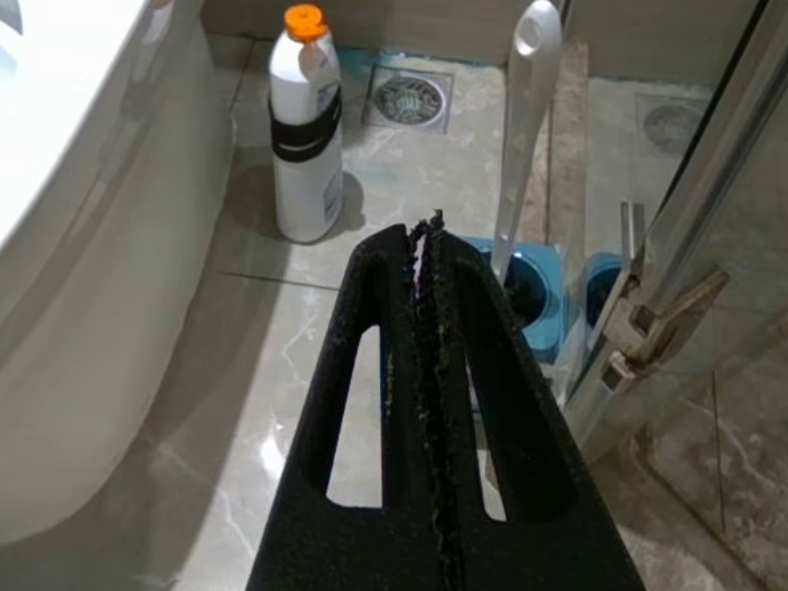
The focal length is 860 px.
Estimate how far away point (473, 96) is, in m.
1.031
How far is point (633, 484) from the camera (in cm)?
73.5
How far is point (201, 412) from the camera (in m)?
0.814
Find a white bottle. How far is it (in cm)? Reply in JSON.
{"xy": [304, 72], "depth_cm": 72.8}
